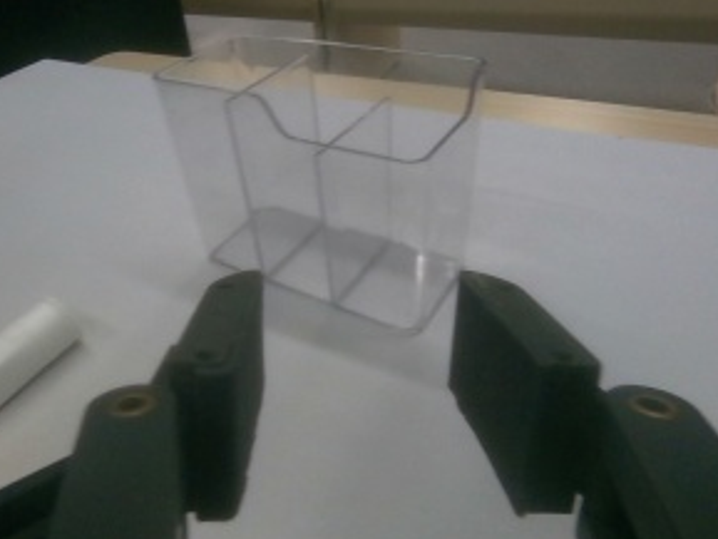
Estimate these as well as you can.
Question: Camera-to-point at (428, 276) range (centimeters)? Just the number.
Answer: 23.3

Question: Camera-to-point at (244, 115) range (centimeters)? Just the number.
Answer: 21.9

Question: Camera-to-point at (155, 321) range (centimeters)? Just the number.
Answer: 25.6

Question: Camera-to-point at (562, 525) range (centimeters)? Just the number.
Answer: 17.7

Question: Camera-to-point at (609, 232) range (centimeters)? Just the number.
Answer: 29.3

Question: Camera-to-point at (667, 281) range (centimeters)? Just the number.
Answer: 26.2

Question: does the camera sit more than 12 cm from the point at (254, 167)
Answer: Yes

